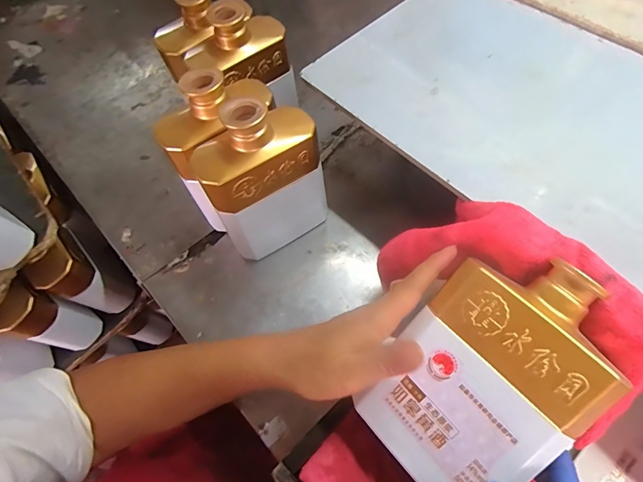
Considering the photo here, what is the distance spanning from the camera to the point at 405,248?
312 millimetres

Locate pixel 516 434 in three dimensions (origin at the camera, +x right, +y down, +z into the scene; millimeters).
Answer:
(114, 113, 211)

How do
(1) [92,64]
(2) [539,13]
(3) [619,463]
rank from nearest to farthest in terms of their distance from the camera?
(3) [619,463], (2) [539,13], (1) [92,64]

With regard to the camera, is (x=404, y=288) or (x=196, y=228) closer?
(x=404, y=288)

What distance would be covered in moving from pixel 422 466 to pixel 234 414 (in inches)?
11.26

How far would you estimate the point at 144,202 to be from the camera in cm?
47.0

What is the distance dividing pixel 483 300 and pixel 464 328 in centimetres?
2.2

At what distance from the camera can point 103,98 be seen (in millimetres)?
558

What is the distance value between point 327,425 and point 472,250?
17.8cm

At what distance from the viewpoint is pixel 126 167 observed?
0.50 m

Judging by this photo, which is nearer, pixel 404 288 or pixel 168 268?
pixel 404 288

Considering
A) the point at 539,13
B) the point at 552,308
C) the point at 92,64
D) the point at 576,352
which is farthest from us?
the point at 92,64

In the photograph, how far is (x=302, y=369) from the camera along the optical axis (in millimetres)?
244

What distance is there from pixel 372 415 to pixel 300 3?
67.0cm

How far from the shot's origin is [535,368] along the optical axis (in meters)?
0.21

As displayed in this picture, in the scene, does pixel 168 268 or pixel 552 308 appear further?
pixel 168 268

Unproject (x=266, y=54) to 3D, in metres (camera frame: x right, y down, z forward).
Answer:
(-0.057, -0.196, 0.390)

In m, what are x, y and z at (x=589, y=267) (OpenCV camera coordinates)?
(0.174, 0.017, 0.233)

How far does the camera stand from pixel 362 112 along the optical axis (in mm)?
352

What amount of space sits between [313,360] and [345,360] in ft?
0.07

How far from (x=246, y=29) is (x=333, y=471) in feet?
1.31

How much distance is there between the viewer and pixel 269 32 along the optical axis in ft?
1.28

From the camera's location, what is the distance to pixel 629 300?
0.22 meters
